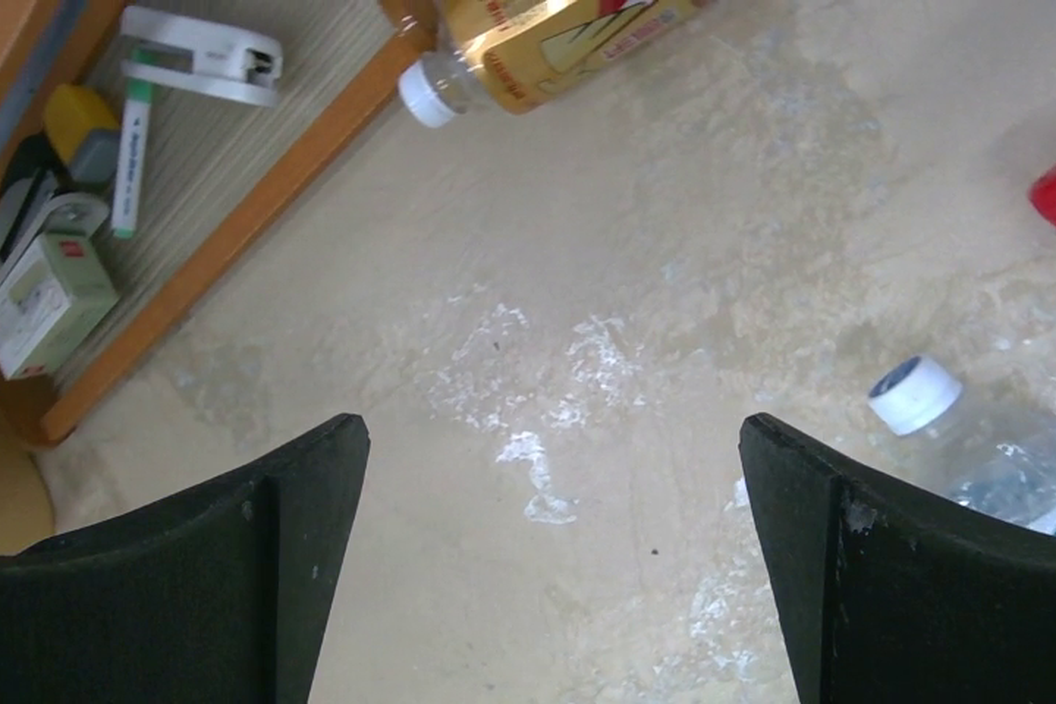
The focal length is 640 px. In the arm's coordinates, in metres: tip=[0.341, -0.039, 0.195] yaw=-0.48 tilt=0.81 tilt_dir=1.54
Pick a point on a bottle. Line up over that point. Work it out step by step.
Bottle: pixel (1011, 462)
Where the gripper would land: (709, 331)
Offset right in the picture ~ 0.121 m
Offset up in the picture ~ -0.035 m
Picture right, in the arm's axes = (cos(yaw), sin(yaw)) = (cos(-0.48), sin(-0.48)) = (0.887, -0.462)
Picture up, in the arm's axes = (-sin(yaw), cos(yaw)) = (0.462, 0.887)
Move = offset right * picture right + offset up * picture up = 0.121 * (0.887, -0.462) + (-0.035) * (0.462, 0.887) = (0.091, -0.087) m
New position = tip + move = (0.341, -0.039) + (0.091, -0.087) = (0.432, -0.126) m
Length of the move = sqrt(0.091**2 + (-0.087)**2) = 0.126 m
Lined up before moving (within 0.02 m)? 0.126 >= 0.02, so no
